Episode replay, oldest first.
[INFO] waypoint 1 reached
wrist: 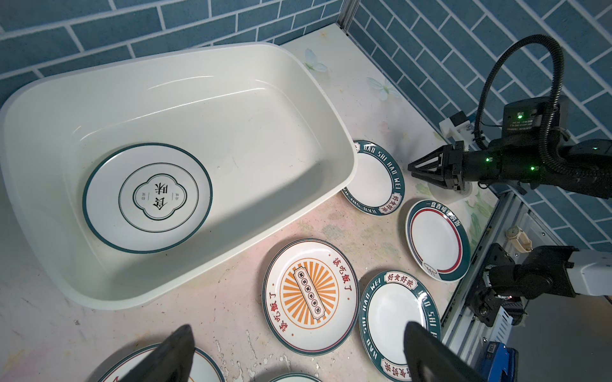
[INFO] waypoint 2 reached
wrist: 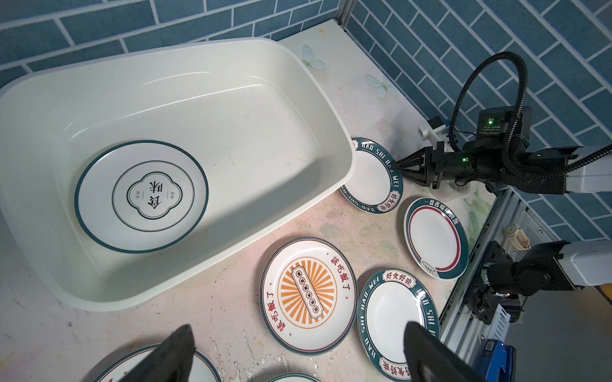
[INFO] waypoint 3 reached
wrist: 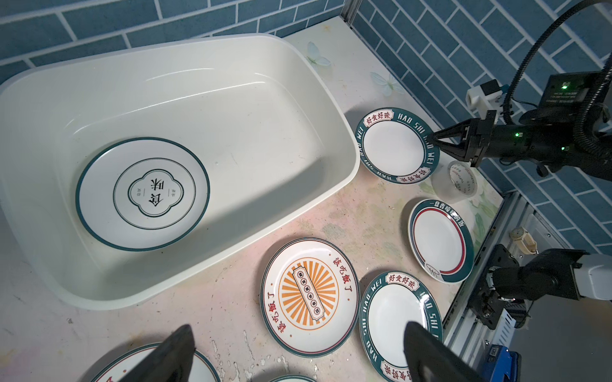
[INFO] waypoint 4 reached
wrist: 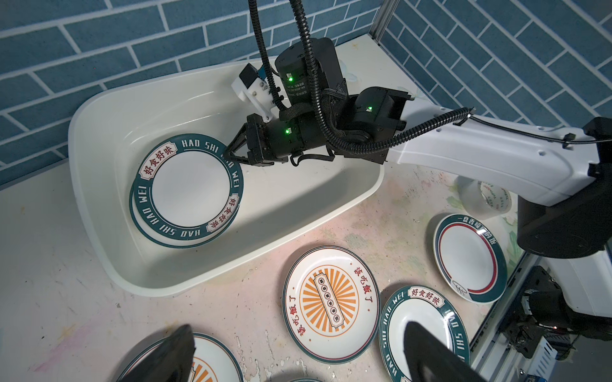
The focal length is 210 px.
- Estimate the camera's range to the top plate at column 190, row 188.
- 39.7 cm
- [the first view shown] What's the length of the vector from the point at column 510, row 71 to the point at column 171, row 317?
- 86.8 cm
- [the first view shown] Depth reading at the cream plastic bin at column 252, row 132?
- 44.7 cm
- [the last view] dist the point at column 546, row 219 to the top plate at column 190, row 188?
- 48.7 cm
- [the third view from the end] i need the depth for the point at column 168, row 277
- 32.1 cm
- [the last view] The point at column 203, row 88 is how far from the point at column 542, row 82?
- 76.3 cm
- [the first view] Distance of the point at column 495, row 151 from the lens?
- 38.2 cm
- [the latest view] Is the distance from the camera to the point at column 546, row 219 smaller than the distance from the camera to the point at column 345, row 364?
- Yes
